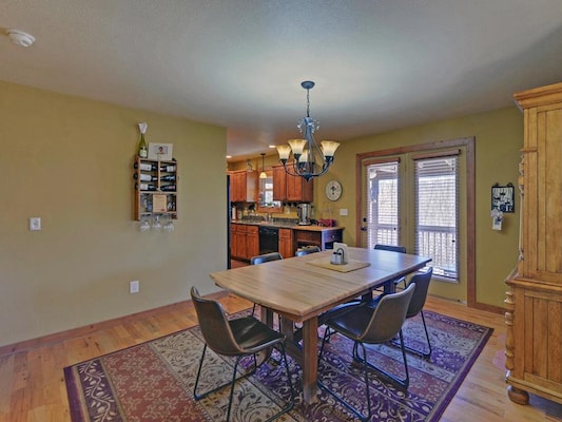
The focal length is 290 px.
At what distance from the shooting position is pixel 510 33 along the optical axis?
1.79m

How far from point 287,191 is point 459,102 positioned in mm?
3495

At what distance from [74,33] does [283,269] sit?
7.19ft

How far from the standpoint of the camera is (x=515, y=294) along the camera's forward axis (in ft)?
6.18

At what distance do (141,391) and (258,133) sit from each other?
355 centimetres

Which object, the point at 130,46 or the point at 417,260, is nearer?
the point at 130,46

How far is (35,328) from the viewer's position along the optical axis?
299 cm

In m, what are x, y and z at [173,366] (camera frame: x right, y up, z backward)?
(-0.88, -1.28, -2.51)

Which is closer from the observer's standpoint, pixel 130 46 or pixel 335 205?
pixel 130 46

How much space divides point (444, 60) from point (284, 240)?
13.0 ft

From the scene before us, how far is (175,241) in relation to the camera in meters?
3.89

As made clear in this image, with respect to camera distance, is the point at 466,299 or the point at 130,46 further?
the point at 466,299

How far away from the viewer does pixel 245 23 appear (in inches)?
71.3

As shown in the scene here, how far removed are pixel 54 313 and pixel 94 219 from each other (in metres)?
0.97

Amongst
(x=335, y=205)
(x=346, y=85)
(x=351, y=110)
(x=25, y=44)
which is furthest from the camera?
(x=335, y=205)

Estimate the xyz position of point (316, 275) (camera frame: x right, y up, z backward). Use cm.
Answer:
(29, -52, -233)

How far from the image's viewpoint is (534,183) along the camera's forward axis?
181 cm

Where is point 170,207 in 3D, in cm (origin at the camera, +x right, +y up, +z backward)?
(-133, 4, -370)

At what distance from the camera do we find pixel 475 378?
213 centimetres

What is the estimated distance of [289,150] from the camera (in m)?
2.94

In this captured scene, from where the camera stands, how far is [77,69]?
2513 mm

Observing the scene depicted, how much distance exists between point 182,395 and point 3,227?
7.39 ft

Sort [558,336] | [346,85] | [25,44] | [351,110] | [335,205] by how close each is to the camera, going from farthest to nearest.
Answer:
[335,205], [351,110], [346,85], [25,44], [558,336]
